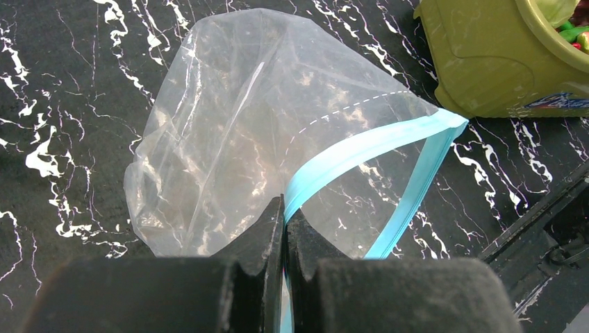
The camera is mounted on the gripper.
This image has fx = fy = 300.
(1) What depth does the camera see the spot at pixel (562, 84) at? (in cm) Answer in JSON.
Solution: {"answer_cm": 32.7}
(2) I want to know how far the spot at pixel (121, 123) is from the spot at pixel (476, 93). (in cm) Answer in JSON.
Solution: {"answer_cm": 43.4}
(3) Quick one: depth of the spot at pixel (504, 263)? (in cm) Answer in JSON.
Solution: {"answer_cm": 39.2}
(4) Which is further off, the spot at pixel (532, 138) or the spot at pixel (310, 207)? Answer in JSON.
Solution: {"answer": "spot at pixel (532, 138)"}
